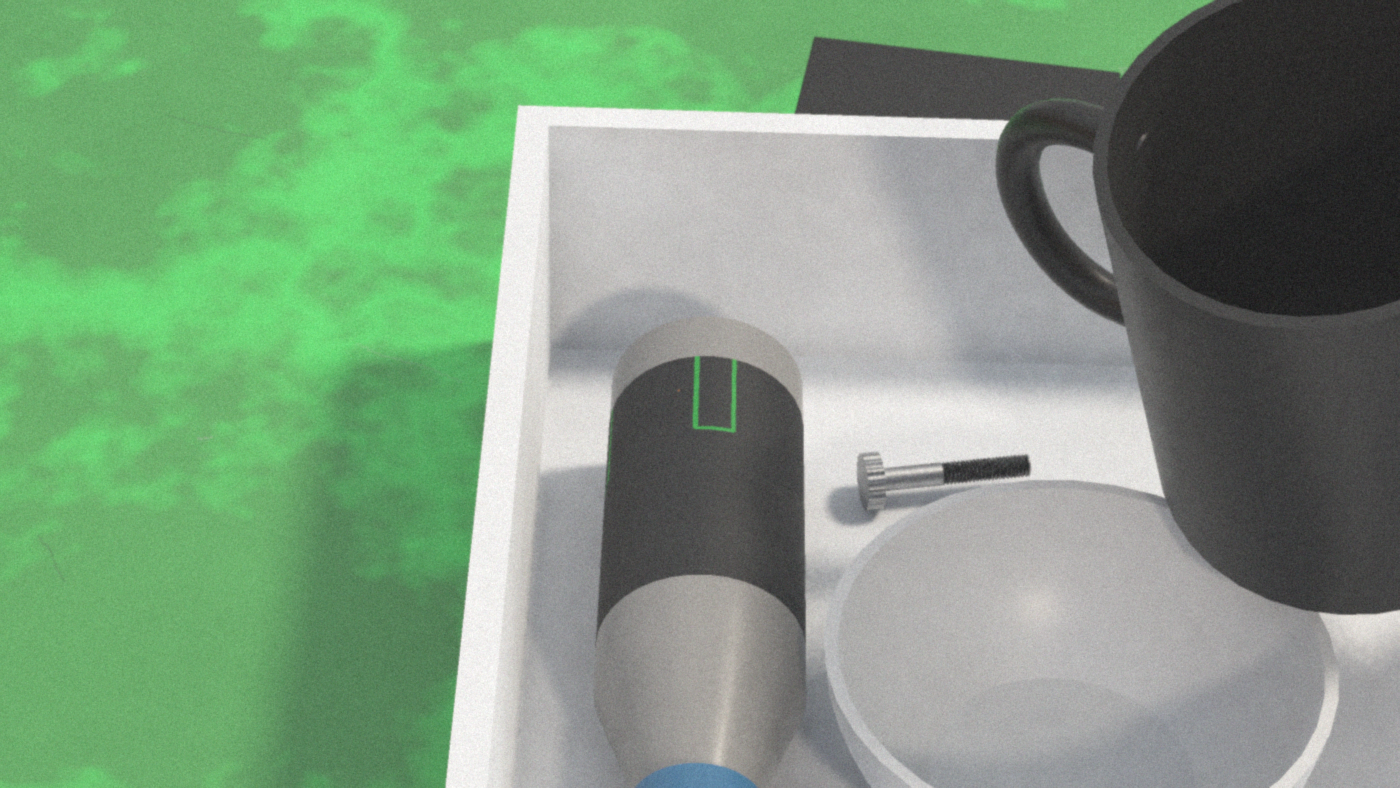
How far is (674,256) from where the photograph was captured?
0.799m

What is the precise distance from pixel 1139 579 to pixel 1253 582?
0.039 metres

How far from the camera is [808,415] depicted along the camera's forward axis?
31.56 inches

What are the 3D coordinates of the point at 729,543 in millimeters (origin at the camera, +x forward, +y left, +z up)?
(696, -7, -33)

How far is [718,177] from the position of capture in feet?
2.566

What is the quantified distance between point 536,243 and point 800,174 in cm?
8.0

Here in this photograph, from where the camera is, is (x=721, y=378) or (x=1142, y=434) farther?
(x=1142, y=434)

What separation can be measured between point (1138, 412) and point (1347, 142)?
5.31 inches

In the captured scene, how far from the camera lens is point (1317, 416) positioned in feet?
2.046

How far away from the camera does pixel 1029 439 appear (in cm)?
79.7

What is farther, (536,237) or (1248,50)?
(536,237)

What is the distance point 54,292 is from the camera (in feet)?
2.745

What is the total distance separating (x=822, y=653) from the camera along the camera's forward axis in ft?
2.417

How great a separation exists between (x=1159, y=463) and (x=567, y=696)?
147mm

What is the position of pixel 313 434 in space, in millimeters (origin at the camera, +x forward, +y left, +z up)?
(796, 99, -10)

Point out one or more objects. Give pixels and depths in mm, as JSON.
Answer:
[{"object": "bolt", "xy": [930, 474], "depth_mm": 772}]

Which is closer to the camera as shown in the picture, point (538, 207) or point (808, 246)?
point (538, 207)

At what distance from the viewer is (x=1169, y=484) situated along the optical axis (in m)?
0.695
